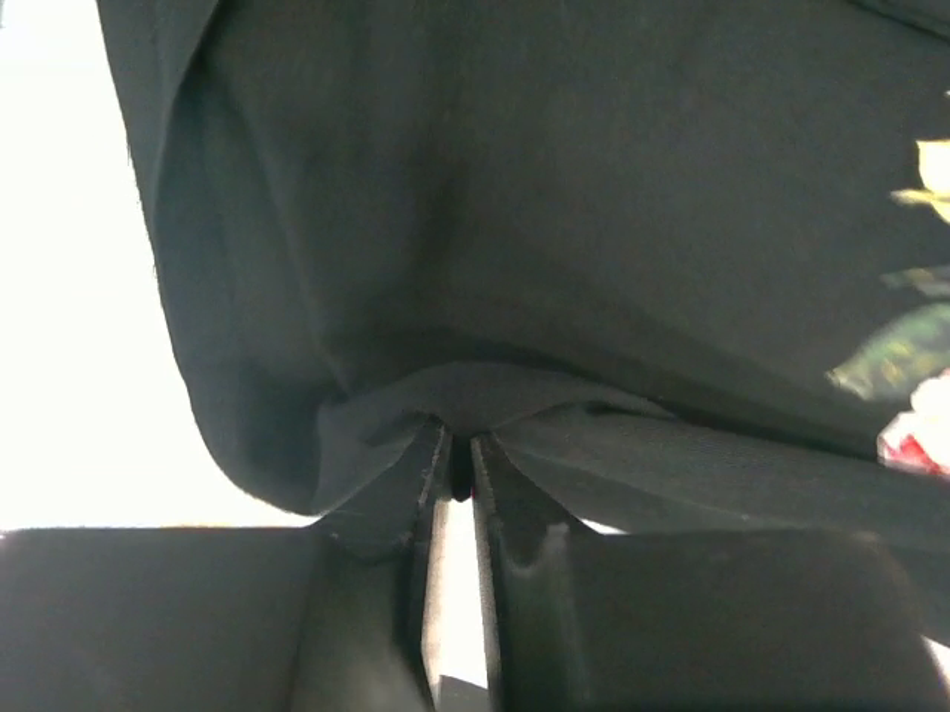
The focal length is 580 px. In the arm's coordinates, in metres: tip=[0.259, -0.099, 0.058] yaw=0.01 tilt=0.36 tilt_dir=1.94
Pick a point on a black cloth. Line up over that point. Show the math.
Black cloth: at (483, 215)
Where the gripper would land: (475, 361)
Error right in the picture ≈ 0.000 m
Error up in the picture ≈ 0.043 m
Picture right, in the arm's axes = (cos(yaw), sin(yaw)) = (cos(0.01), sin(0.01)) = (1.000, 0.010)
Picture up, in the arm's axes = (-sin(yaw), cos(yaw)) = (-0.010, 1.000)
Move = error right × picture right + error up × picture up = 0.000 × (1.000, 0.010) + 0.043 × (-0.010, 1.000) = (0.000, 0.043) m
New position = tip + move = (0.259, -0.099) + (0.000, 0.043) = (0.259, -0.056) m
Distance to move = √(0.000² + 0.043²) = 0.043 m
Lined up before the move (within 0.02 m)? 0.043 ≥ 0.02, so no
